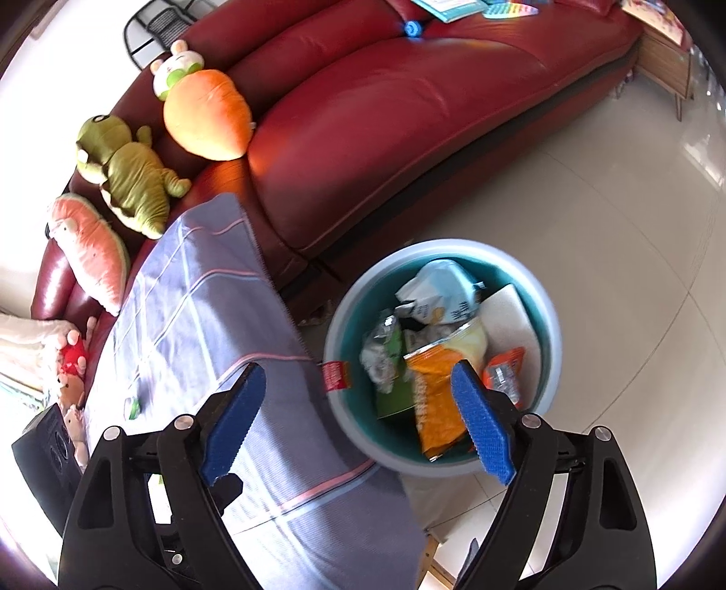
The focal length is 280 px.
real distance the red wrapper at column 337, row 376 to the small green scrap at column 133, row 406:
36.8 cm
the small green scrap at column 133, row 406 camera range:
31.8 cm
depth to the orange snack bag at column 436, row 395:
24.4 cm
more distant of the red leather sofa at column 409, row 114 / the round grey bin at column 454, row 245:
the red leather sofa
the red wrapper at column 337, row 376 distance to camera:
28.0 cm
